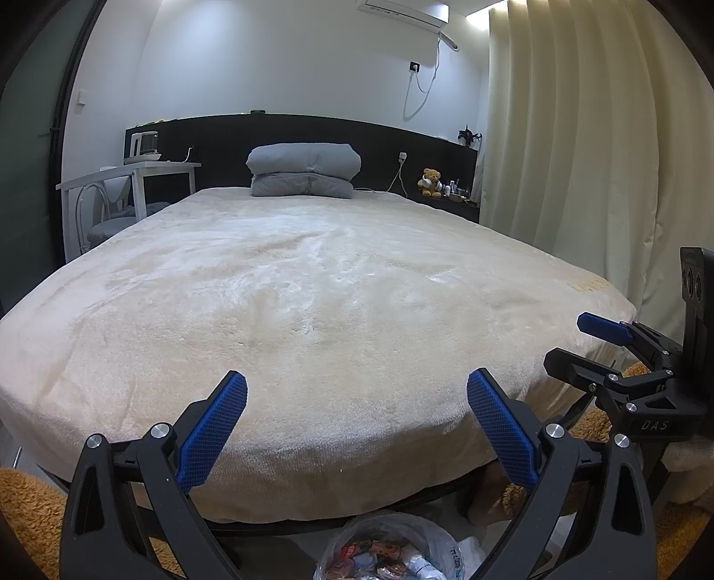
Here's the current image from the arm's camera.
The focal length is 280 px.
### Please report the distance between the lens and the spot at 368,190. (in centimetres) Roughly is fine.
About 205 cm

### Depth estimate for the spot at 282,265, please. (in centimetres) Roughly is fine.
About 42 cm

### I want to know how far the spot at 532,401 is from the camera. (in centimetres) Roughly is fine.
About 29 cm

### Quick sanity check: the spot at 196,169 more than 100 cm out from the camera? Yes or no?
Yes

